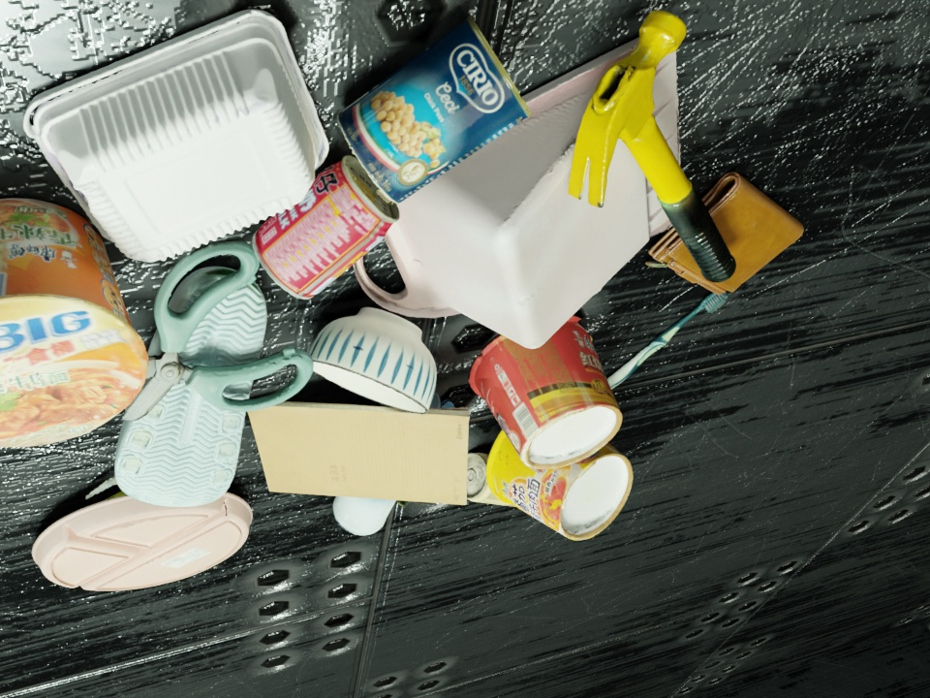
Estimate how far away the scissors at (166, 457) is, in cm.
84.9
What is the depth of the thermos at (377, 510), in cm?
94.4
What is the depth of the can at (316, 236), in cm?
65.4
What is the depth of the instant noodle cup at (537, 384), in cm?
90.6
